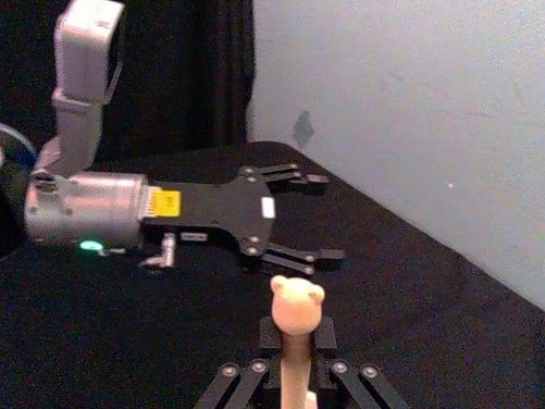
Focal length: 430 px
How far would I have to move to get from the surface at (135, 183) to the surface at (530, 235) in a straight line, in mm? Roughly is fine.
391 mm.
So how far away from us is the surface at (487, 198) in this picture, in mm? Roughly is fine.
475 mm.
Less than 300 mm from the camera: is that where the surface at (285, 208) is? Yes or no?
No.
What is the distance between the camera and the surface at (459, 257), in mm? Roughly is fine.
511 mm.
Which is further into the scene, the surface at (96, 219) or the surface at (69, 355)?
The surface at (69, 355).
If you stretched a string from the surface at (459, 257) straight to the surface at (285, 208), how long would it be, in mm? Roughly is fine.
236 mm.
